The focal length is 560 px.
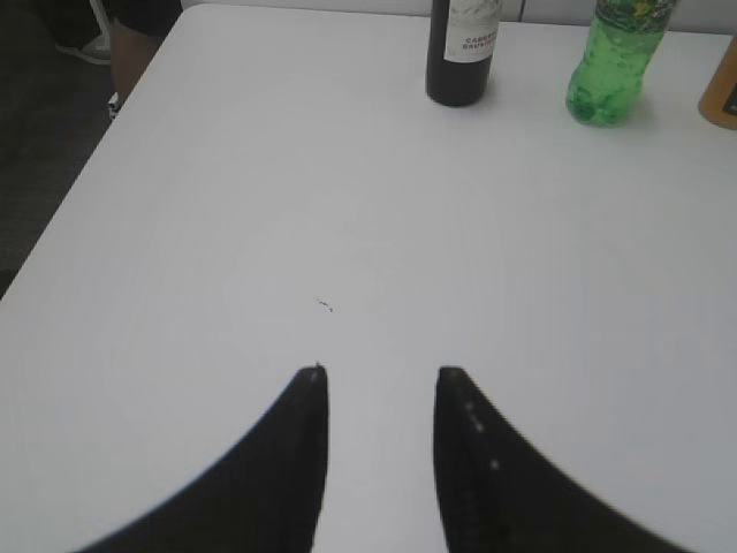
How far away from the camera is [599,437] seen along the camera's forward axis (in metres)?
0.321

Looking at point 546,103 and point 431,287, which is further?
point 546,103

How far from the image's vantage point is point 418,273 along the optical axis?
38.9cm

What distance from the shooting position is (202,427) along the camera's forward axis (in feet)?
1.027

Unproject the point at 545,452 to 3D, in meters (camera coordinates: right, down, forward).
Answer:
(0.096, 0.105, 0.314)

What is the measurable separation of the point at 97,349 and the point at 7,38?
80.59 inches

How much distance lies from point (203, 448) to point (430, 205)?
0.768ft

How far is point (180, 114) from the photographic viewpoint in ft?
1.597

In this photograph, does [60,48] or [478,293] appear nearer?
[478,293]

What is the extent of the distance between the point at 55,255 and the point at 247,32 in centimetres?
30.8

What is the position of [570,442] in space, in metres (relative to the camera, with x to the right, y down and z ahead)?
(0.111, 0.102, 0.318)

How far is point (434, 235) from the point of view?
1.354 feet

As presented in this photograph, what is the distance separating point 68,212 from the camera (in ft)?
1.349

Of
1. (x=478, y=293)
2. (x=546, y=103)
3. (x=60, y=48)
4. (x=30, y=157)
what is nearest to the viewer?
(x=478, y=293)

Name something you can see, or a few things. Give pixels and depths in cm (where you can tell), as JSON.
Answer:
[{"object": "juice", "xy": [724, 93]}, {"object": "green bottle", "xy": [613, 63], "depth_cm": 45.9}, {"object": "wine bottle", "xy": [463, 52], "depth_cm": 47.1}]

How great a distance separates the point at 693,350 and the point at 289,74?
1.321ft

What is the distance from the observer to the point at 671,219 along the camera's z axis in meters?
0.436

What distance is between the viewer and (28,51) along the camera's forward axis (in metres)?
1.857
